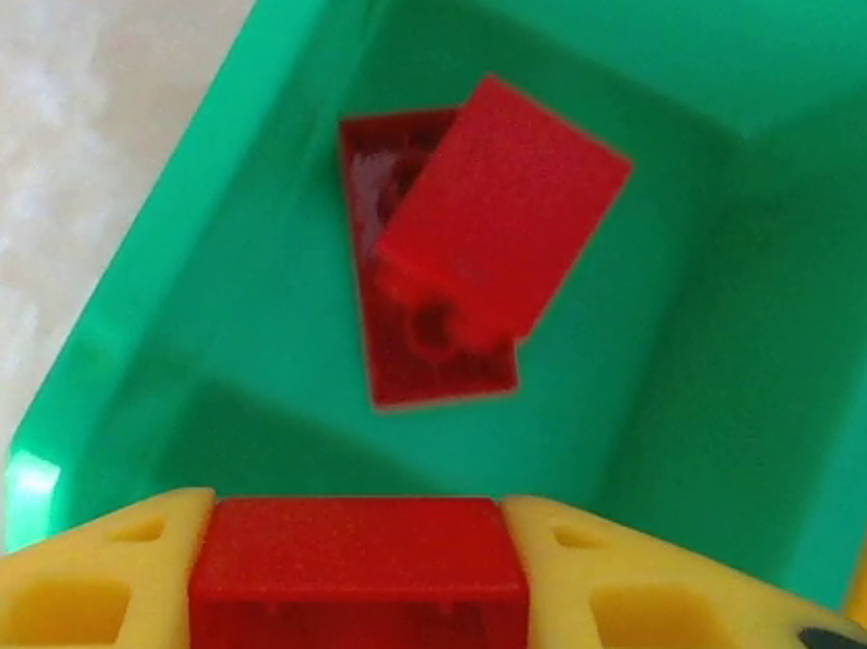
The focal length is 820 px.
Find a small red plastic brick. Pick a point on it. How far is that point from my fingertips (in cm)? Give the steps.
Where the fingertips would meet: at (358, 540), depth ≈ 9.4 cm
Small red plastic brick: at (359, 579), depth ≈ 6.8 cm
Ahead = object depth − fingertip depth = 6.8 − 9.4 = -2.6 cm
Right of the fingertips ≈ 0.0 cm
Down from the fingertips ≈ -0.6 cm
Distance = √(ahead² + right² + down²) = √((-2.6)² + 0.0² + (-0.6)²) = 2.7 cm
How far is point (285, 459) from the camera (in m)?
0.193
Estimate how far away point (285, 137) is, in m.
0.153
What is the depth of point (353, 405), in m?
0.195
